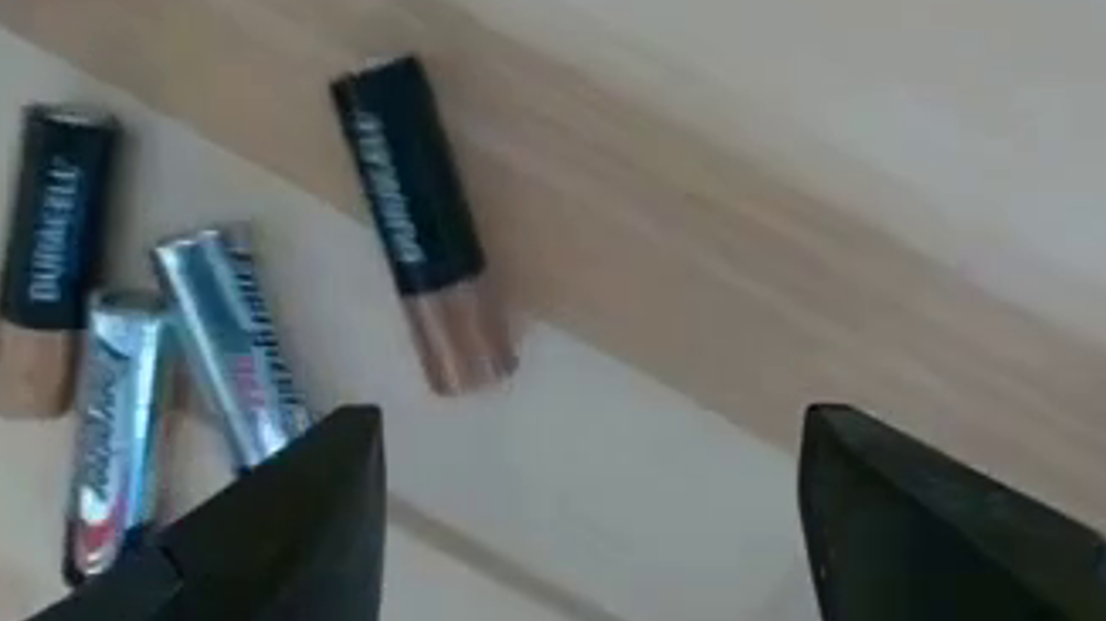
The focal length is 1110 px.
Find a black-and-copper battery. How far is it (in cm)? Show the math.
Position in the image: (381, 96)
Endpoints: (374, 70), (479, 386)
Size in the image = √((479 − 374)² + (386 − 70)²) = 333 px
True size ≈ 4.8 cm
Depth = focal length × true size / size in the image = 1110 × 4.8 / 333 = 16.0 cm
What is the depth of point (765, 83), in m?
0.16
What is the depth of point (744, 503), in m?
0.17
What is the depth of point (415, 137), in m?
0.15
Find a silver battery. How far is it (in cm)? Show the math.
Position in the image: (208, 259)
Endpoints: (191, 359), (275, 331)
Size in the image = √((275 − 191)² + (359 − 331)²) = 89 px
True size ≈ 1.3 cm
Depth = focal length × true size / size in the image = 1110 × 1.3 / 89 = 16.2 cm
